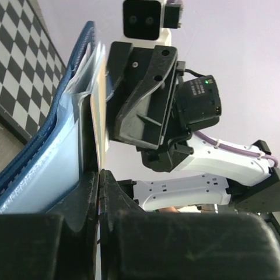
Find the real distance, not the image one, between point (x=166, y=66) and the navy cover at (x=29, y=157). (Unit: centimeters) 17.4
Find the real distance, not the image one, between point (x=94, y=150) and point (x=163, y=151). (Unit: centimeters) 24.2
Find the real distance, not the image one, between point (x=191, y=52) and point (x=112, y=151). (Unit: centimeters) 39.7
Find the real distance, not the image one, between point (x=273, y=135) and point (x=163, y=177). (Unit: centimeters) 37.2
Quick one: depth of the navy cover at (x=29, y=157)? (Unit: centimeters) 9.5
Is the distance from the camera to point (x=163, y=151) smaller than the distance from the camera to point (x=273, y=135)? yes
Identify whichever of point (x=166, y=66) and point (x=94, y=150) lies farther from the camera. point (x=166, y=66)
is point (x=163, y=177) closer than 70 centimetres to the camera no
